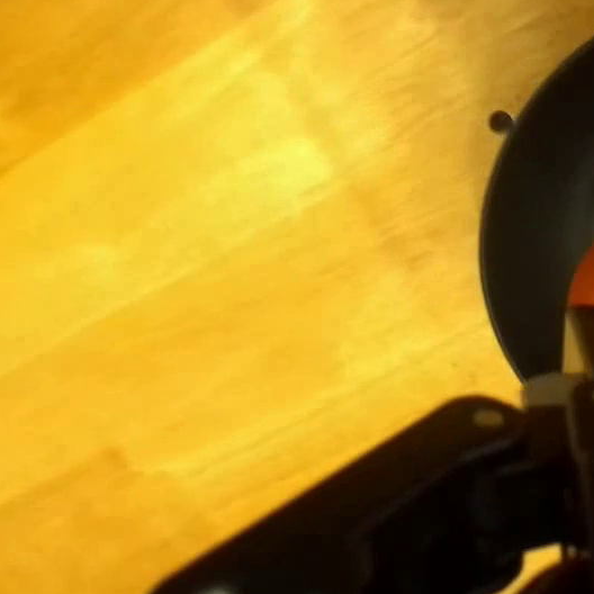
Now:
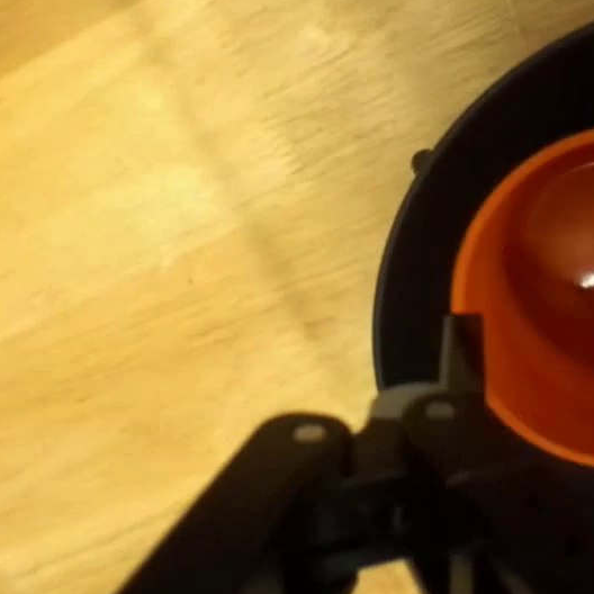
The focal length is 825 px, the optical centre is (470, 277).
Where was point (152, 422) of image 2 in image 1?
[288, 343]
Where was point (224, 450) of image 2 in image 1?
[347, 362]
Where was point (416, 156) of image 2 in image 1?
[492, 118]
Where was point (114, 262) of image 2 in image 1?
[254, 216]
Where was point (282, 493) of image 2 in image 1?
on the gripper
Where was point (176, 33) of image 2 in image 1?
[297, 30]
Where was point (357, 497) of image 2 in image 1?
on the gripper
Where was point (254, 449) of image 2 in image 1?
on the gripper
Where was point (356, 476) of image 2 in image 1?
on the gripper
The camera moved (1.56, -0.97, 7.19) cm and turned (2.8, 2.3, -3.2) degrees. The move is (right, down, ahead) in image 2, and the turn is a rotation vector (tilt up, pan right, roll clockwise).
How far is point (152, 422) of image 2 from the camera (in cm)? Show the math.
Same point in image 1: (288, 343)
Lens distortion: small
Without the rotation = (288, 343) rotated by (-2.8, -2.3, 3.2) degrees = (247, 373)
Shift in x = 247 - 152 = 95 px
Pixels from centre = 247 - 470 = -223 px
Depth = (focal length × move right - pixels from centre × move ahead) / shift = (825 × 1.56 - (-223) × 7.19) / 95 = (1287 - (-1603.37)) / 95 = 2890.37 / 95 = 30.4 cm
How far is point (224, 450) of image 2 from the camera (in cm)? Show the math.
Same point in image 1: (347, 362)
Lens distortion: small
Without the rotation = (347, 362) rotated by (-2.8, -2.3, 3.2) degrees = (306, 396)
Shift in x = 306 - 224 = 82 px
Pixels from centre = 306 - 470 = -164 px
Depth = (focal length × move right - pixels from centre × move ahead) / shift = (825 × 1.56 - (-164) × 7.19) / 82 = (1287 - (-1179.16)) / 82 = 2466.16 / 82 = 30.1 cm
